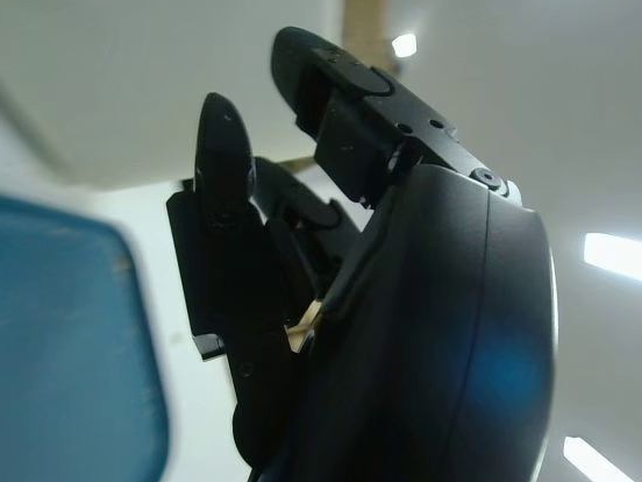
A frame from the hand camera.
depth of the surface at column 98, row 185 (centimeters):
22
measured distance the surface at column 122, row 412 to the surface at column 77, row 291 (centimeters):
8
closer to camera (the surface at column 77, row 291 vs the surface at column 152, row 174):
surface at column 77, row 291
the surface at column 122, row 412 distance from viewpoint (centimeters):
21
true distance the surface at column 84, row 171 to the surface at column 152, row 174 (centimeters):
4
